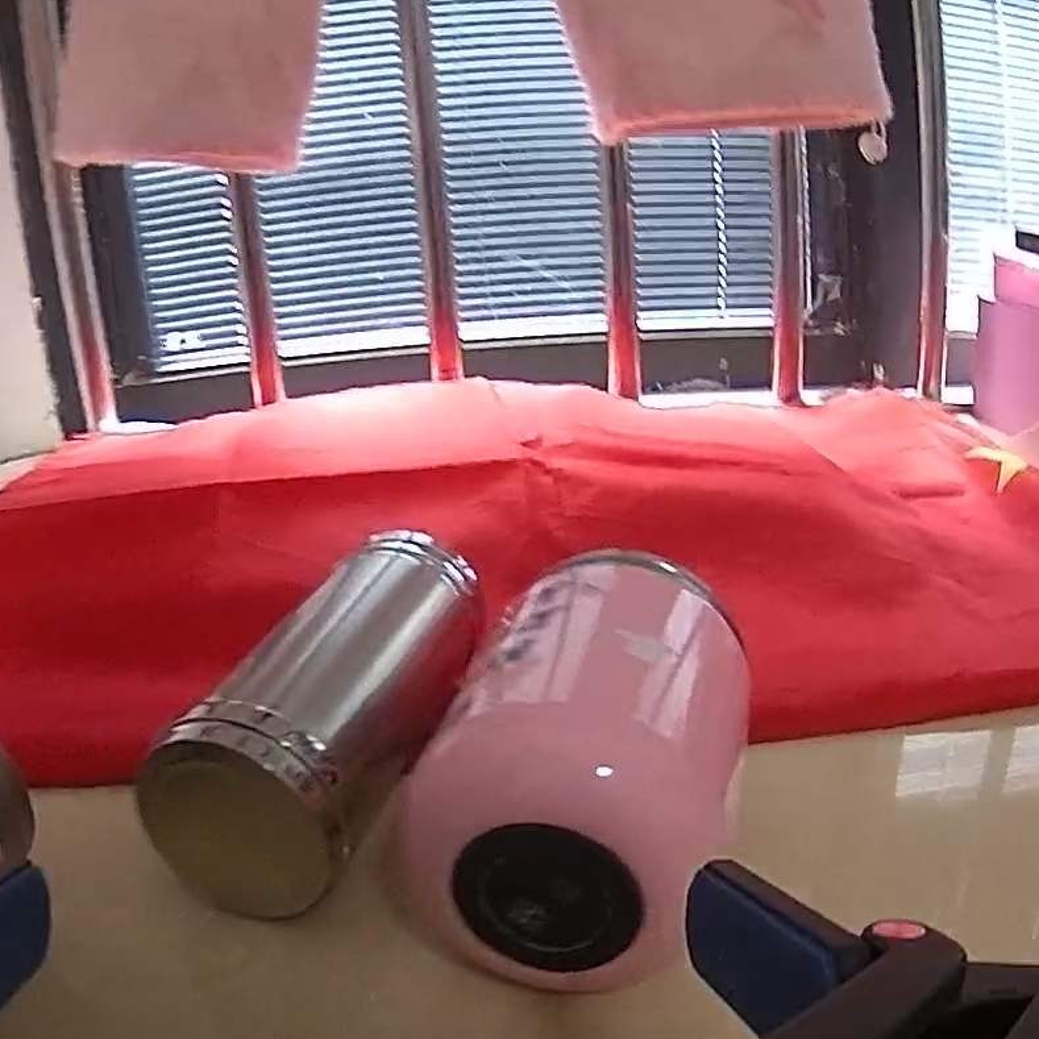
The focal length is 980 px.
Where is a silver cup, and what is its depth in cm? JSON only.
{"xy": [316, 727], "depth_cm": 26.5}
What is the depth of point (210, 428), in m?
0.62
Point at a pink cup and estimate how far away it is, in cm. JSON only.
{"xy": [581, 777], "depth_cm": 20.4}
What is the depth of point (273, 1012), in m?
0.24
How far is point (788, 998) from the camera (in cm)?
10.4
